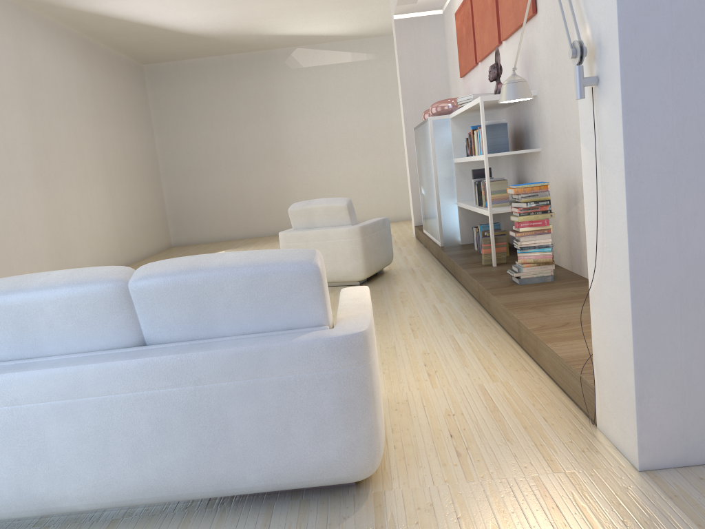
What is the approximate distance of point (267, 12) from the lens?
9206 mm

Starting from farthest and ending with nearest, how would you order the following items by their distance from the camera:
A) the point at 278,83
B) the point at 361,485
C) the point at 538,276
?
the point at 278,83 > the point at 538,276 > the point at 361,485

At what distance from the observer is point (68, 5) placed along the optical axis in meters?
7.82

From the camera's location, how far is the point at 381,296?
5.24 metres

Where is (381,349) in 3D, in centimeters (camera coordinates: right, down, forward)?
(18, 52, 370)

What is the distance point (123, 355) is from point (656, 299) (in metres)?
1.72

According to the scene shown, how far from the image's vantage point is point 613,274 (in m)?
2.04

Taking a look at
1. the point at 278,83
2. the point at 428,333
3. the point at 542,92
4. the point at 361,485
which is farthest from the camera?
the point at 278,83

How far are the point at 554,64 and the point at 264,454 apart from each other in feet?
11.9

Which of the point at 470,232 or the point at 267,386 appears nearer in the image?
the point at 267,386

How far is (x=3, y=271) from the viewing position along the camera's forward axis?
6499 mm

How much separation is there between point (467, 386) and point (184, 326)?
4.87 ft

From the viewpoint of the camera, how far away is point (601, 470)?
2.05 metres

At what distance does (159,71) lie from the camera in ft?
39.0

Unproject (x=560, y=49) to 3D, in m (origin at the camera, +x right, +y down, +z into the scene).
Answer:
(1.46, -1.50, 4.28)

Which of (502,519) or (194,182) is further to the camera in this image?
(194,182)

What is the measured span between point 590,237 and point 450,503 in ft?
3.45

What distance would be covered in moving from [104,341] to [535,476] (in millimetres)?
1527

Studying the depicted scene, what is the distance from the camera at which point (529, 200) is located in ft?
13.8

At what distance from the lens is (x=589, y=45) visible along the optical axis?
6.63 ft

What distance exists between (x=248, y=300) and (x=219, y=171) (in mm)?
10586

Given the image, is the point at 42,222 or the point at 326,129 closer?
the point at 42,222

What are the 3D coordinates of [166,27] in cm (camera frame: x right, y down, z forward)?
(-284, -364, 936)
